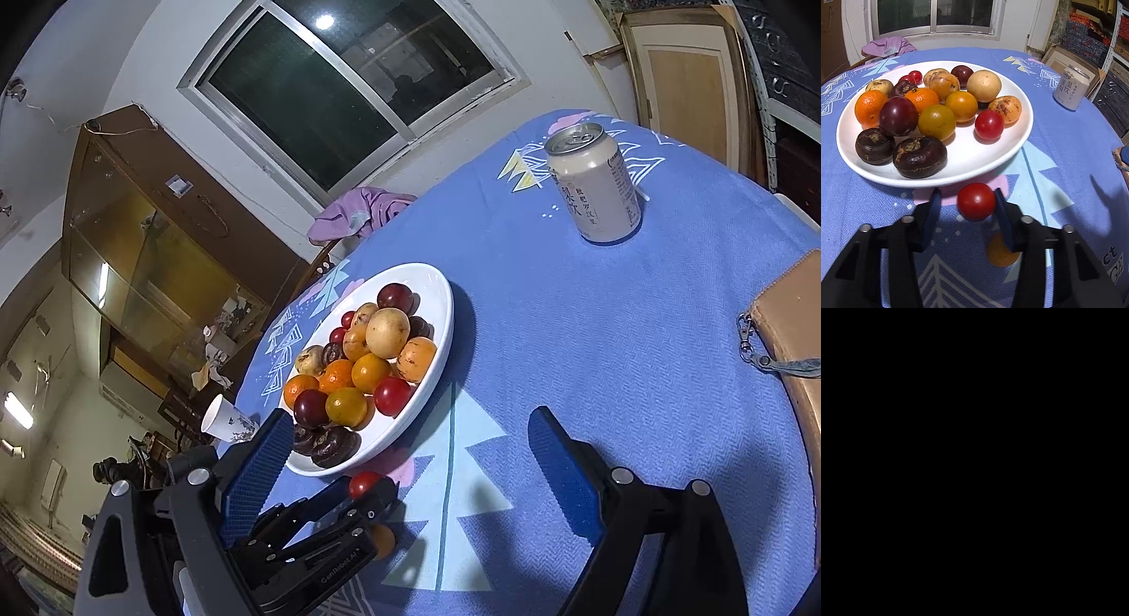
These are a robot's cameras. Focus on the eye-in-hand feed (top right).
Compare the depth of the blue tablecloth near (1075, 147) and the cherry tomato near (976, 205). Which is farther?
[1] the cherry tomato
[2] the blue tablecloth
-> 2
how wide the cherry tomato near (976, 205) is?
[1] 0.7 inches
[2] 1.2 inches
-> 2
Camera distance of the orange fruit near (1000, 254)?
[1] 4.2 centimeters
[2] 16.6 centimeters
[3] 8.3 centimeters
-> 3
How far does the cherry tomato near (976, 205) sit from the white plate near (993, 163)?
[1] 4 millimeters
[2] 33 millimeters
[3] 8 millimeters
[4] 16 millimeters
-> 2
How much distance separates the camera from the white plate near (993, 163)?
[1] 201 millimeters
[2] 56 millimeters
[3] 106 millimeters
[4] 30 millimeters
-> 3
